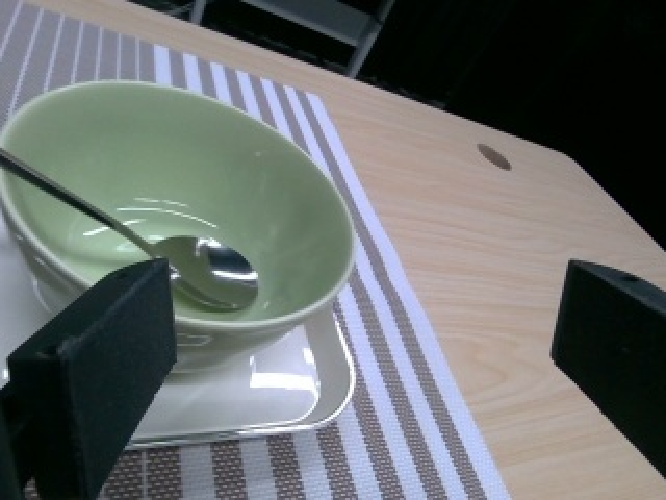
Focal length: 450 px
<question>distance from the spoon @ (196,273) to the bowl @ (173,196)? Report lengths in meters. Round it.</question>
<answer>0.04 m.</answer>
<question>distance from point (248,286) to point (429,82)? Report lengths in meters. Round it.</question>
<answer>2.70 m.</answer>
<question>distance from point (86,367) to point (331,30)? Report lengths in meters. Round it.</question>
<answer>2.19 m.</answer>
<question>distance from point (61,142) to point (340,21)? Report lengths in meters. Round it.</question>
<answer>2.09 m.</answer>
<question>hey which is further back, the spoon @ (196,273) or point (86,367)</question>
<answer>The spoon @ (196,273).</answer>
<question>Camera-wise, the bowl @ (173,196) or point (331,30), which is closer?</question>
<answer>The bowl @ (173,196).</answer>
